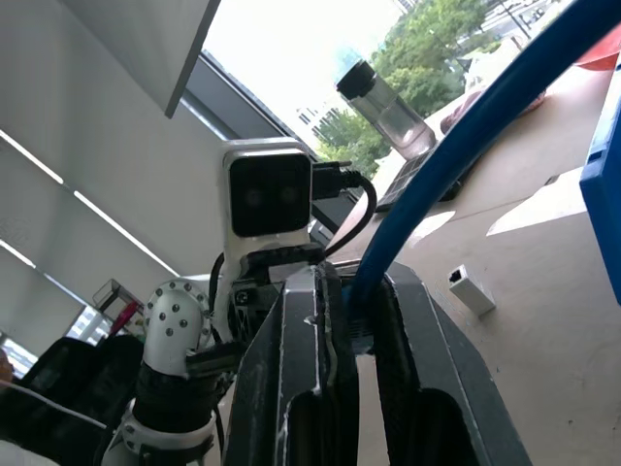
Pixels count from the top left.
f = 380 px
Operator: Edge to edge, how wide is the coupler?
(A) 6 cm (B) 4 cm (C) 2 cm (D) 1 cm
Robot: (C)
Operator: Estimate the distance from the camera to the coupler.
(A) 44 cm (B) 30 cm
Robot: (B)
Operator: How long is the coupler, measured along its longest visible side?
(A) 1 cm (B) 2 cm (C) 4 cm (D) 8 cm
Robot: (C)
